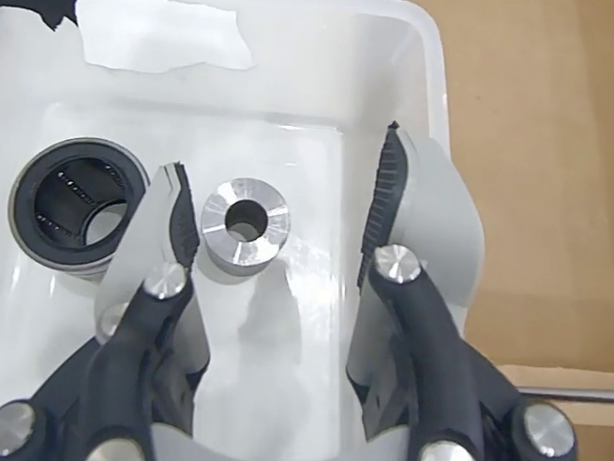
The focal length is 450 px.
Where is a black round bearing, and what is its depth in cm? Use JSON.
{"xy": [66, 211], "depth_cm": 20.1}
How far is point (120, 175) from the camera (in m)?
0.18
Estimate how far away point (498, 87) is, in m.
0.30
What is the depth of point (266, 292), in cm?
23.8
